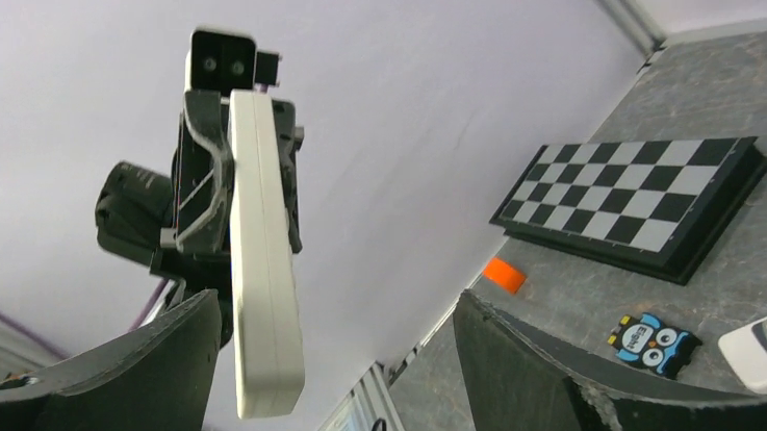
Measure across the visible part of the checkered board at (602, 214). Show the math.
Real span: about 31.8 cm
Edges: (491, 219), (736, 210)
Apparent span = sqrt((736 - 491)^2 + (219 - 210)^2) = 245 px
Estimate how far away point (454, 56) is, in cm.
70.5
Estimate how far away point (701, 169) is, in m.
0.47
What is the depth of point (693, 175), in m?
0.47
